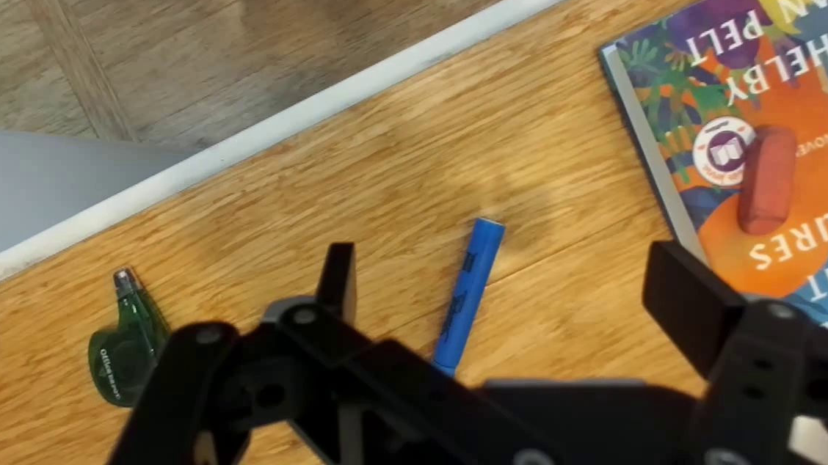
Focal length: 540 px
> Roughly how long would you say the reddish block is (cm)? Digits only.
5.8
